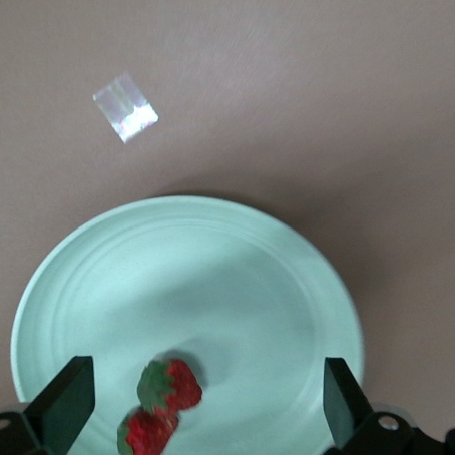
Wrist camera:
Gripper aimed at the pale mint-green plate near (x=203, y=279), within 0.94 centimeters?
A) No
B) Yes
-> A
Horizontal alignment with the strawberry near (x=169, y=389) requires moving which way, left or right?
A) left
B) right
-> A
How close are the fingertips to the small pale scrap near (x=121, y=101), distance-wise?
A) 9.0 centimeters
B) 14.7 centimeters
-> B
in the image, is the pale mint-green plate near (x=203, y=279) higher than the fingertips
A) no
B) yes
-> B
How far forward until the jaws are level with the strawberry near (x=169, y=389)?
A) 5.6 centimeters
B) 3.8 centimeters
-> A
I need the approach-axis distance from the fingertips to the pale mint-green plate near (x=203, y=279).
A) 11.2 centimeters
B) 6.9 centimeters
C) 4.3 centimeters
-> B
